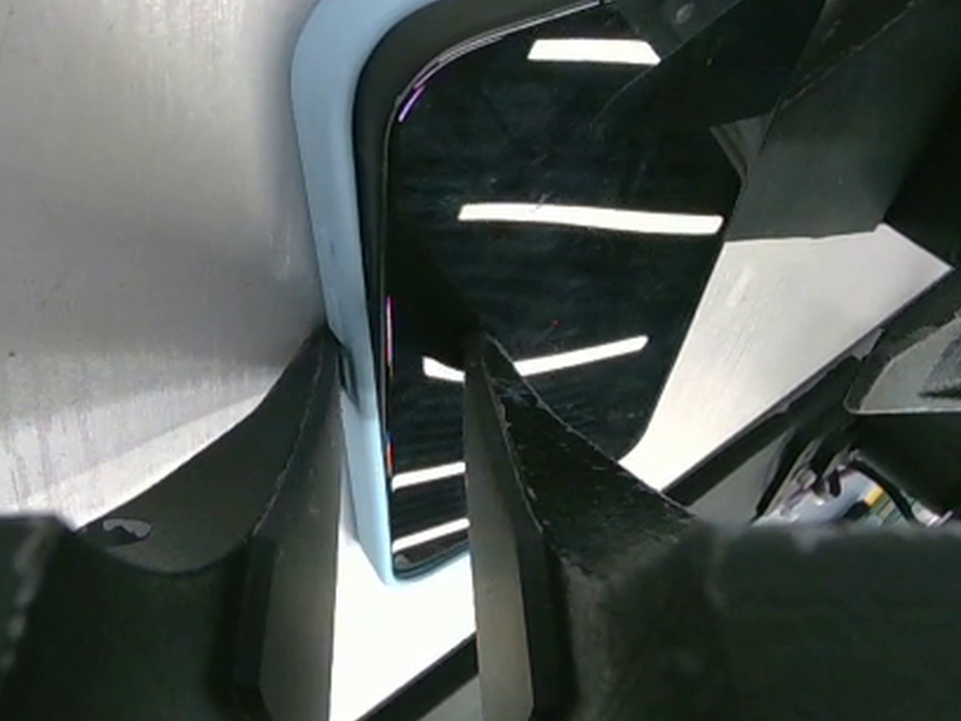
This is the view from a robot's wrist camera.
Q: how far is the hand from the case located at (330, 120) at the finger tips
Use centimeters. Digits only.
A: 5.5
